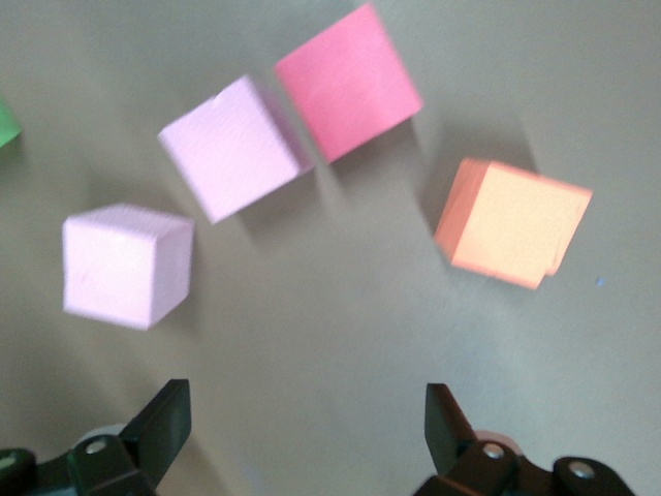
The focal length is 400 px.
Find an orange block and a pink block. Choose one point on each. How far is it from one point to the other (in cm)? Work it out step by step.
Orange block: pixel (510, 219), depth ≈ 22.4 cm
Pink block: pixel (127, 252), depth ≈ 25.3 cm
Gap in the image plane ≈ 23.1 cm
Depth gap = 25.3 − 22.4 = 2.9 cm
Total distance = √(gap in the image plane² + depth gap²) = √(23.1² + 2.9²) = 23.3 cm
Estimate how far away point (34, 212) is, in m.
0.314
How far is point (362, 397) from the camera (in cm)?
33.5
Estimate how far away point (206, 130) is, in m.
0.224
